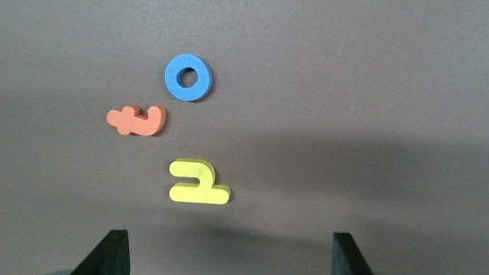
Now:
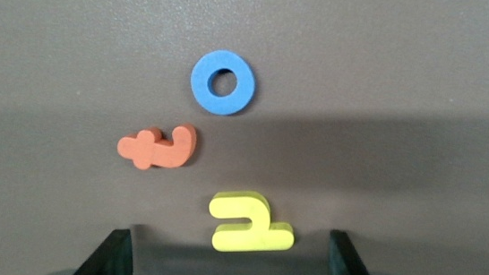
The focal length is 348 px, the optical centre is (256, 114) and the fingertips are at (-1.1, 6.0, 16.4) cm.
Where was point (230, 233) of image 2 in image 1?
[183, 189]
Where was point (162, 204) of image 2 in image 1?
[136, 163]
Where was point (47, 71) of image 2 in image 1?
[60, 55]
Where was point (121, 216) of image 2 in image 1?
[105, 169]
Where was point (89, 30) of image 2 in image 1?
[93, 28]
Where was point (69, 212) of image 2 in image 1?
[65, 163]
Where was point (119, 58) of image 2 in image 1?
[114, 51]
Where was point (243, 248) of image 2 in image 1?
[191, 200]
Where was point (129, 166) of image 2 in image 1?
[114, 131]
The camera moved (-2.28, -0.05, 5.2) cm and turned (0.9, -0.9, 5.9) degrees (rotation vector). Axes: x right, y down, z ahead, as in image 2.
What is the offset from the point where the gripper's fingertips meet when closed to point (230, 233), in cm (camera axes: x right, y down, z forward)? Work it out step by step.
In image 1: (183, 189)
Lens distortion: small
Without the rotation = (183, 189) rotated by (-0.9, 0.9, -5.9) degrees = (197, 201)
Shift in x = 197 − 230 = -33 px
Pixels from centre = 197 − 256 = -59 px
Depth = (focal length × move right − pixels from centre × move ahead) ÷ shift = (348 × (-2.28) − (-59) × 5.2) ÷ (-33) = (-793.44 − (-306.8)) ÷ (-33) = -486.64 ÷ (-33) = 14.7 cm
Right of the camera = (x − centre x) × depth ÷ focal length = (230 − 256) × 14.7 ÷ 348 = -1.1 cm
Down from the camera = (y − centre y) × depth ÷ focal length = (233 − 114) × 14.7 ÷ 348 = 5.0 cm
Offset = (right, down, depth) − fingertips = (-1.1, 5.0, 14.7) − (-1.1, 6.0, 16.4) = (0.0, -1.0, -1.7) cm
Would the fingertips close on that exact spot? maybe
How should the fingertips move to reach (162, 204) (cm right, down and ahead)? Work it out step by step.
In image 1: (136, 163)
Lens distortion: small
Without the rotation = (136, 163) rotated by (-0.9, 0.9, -5.9) degrees = (148, 180)
Shift in y = 180 − 204 = -24 px
Pixels from centre = 180 − 114 = 66 px
Depth = (focal length × move down − pixels from centre × move ahead) ÷ shift = (348 × (-0.05) − 66 × 5.2) ÷ (-24) = (-17.4 − 343.2) ÷ (-24) = -360.6 ÷ (-24) = 15.0 cm
Right of the camera = (x − centre x) × depth ÷ focal length = (162 − 256) × 15.0 ÷ 348 = -4.1 cm
Down from the camera = (y − centre y) × depth ÷ focal length = (204 − 114) × 15.0 ÷ 348 = 3.9 cm
Offset = (right, down, depth) − fingertips = (-4.1, 3.9, 15.0) − (-1.1, 6.0, 16.4) = (-3.0, -2.1, -1.4) cm
Would the fingertips close on that exact spot? no
